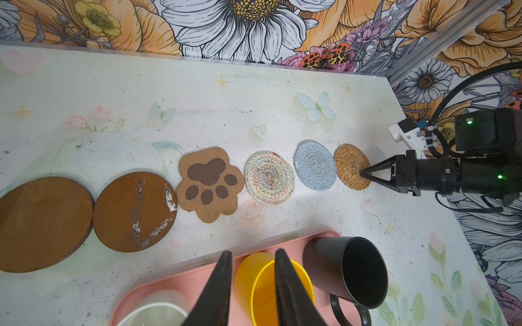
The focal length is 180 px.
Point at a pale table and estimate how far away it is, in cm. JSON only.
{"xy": [254, 98], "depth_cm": 42.8}
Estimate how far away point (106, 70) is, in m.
0.346
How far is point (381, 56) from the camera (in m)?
0.575
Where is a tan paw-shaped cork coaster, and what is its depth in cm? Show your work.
Position in the image: (210, 183)
Opposite edges: (200, 150), (218, 217)
Apparent size = √((218 - 200)² + (217 - 150)²) = 69 px
Physical size ≈ 11.5 cm
Distance = focal length · physical size / apparent size = 180 · 11.5 / 69 = 30.0 cm
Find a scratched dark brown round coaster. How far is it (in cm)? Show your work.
Position in the image: (132, 211)
Opposite edges: (115, 180), (154, 244)
Apparent size = √((154 - 115)² + (244 - 180)²) = 75 px
Physical size ≈ 10.9 cm
Distance = focal length · physical size / apparent size = 180 · 10.9 / 75 = 26.2 cm
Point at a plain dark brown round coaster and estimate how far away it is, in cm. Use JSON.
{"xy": [42, 223], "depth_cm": 23.8}
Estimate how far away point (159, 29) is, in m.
0.367
